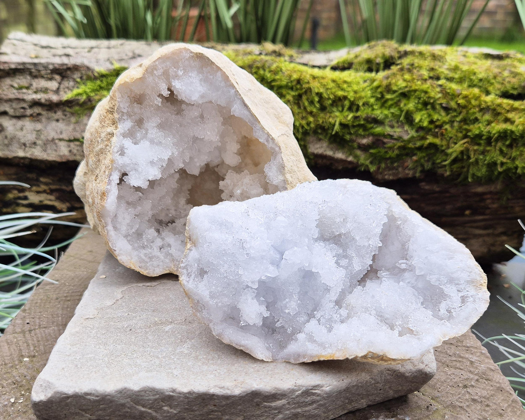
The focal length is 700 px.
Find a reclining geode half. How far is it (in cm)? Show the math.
Location: (329, 276)
Edge pixels: (182, 261), (487, 291)
Apparent size = sqrt((487 - 182)^2 + (291 - 261)^2) = 306 px
True size ≈ 13.5 cm
Distance = focal length * true size / apparent size = 700 * 13.5 / 306 = 30.9 cm
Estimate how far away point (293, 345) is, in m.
0.305
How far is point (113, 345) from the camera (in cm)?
32.2
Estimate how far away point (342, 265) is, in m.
0.315
